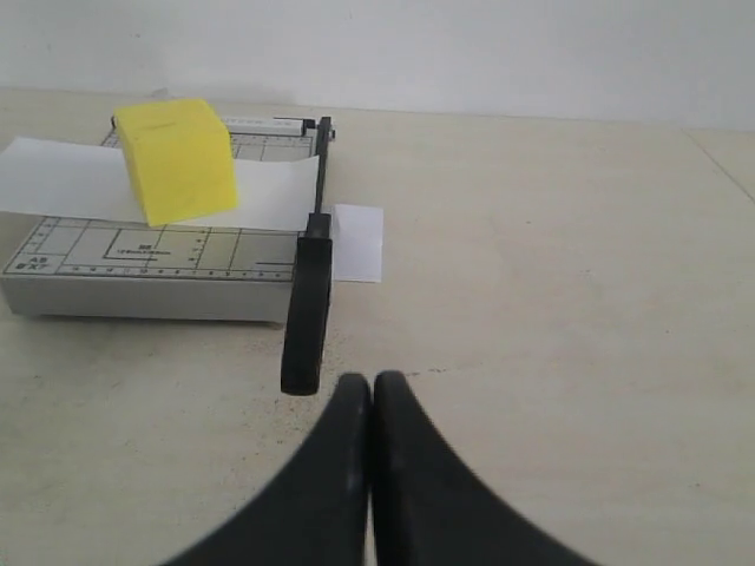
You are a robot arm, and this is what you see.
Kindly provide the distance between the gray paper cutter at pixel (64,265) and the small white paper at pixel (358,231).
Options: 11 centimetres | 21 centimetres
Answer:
21 centimetres
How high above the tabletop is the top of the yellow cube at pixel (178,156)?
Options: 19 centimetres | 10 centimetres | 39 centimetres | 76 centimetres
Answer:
10 centimetres
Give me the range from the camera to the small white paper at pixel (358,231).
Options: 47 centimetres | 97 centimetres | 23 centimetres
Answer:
47 centimetres
